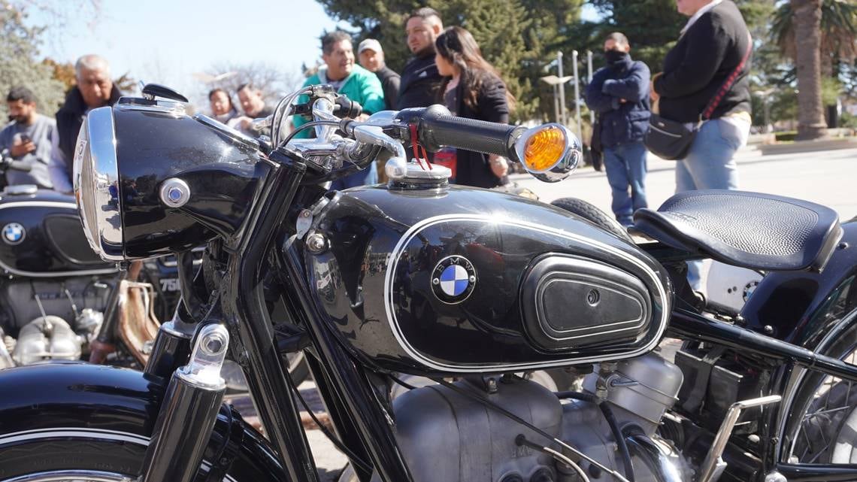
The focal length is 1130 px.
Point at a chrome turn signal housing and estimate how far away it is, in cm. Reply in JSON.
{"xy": [549, 152], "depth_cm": 125.0}
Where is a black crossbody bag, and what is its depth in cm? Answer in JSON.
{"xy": [677, 131], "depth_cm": 306.9}
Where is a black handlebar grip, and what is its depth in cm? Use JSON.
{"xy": [463, 132], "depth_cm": 130.8}
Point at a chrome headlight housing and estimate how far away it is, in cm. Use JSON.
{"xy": [99, 184], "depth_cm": 125.4}
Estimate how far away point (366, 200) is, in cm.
138.4
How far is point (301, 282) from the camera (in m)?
1.360
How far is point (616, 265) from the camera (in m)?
1.422
